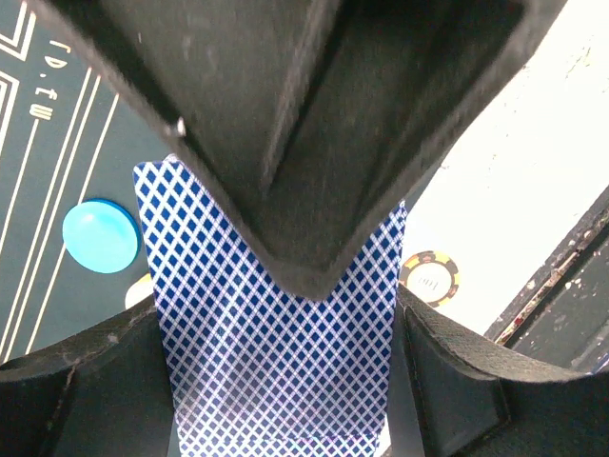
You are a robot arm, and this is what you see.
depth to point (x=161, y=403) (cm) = 10.8
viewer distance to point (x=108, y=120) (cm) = 24.9
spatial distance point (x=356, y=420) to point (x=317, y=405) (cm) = 1.4
